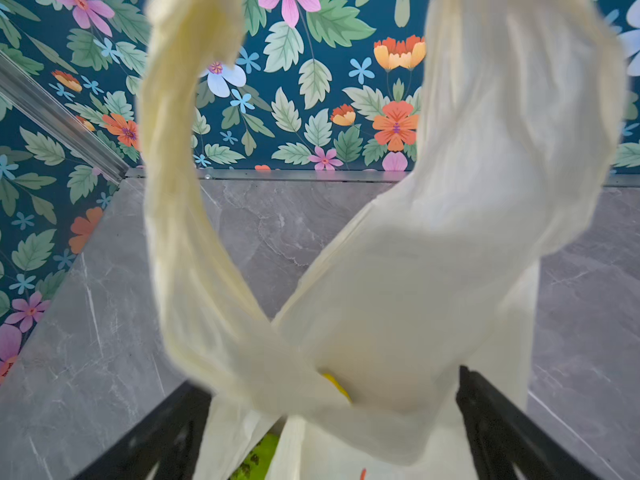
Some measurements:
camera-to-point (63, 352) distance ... 42.4 centimeters
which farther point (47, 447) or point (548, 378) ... point (47, 447)
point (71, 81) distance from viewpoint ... 43.8 centimeters
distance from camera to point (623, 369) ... 28.6 centimeters
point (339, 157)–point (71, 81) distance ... 44.7 centimeters
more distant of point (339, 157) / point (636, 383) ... point (339, 157)
